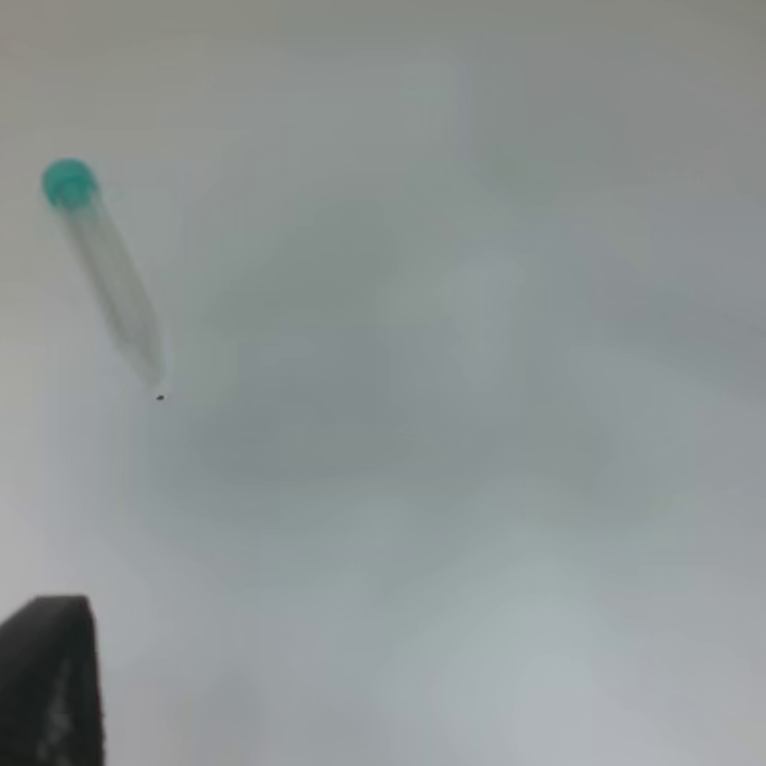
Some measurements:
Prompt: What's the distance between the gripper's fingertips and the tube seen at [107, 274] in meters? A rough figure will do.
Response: 0.39

